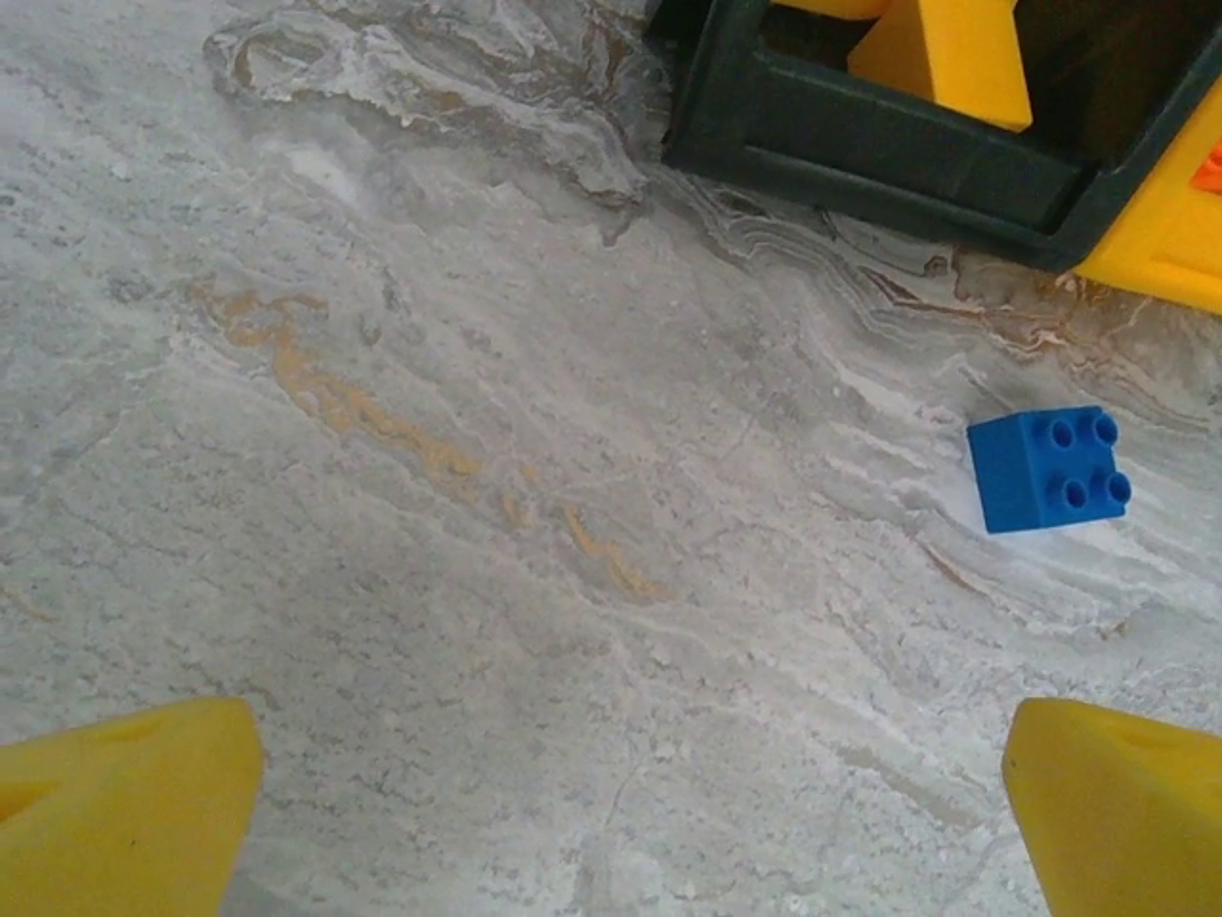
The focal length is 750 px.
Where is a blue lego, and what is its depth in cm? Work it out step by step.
Pixel: (1045, 463)
Endpoints: (978, 479), (1114, 457)
Size in the image = √((1114 - 978)² + (479 - 457)²) = 138 px
Physical size ≈ 3.6 cm
Distance = focal length × physical size / size in the image = 750 × 3.6 / 138 = 19.6 cm
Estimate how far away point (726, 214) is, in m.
0.202
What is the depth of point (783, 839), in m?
0.176
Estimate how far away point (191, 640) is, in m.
0.145
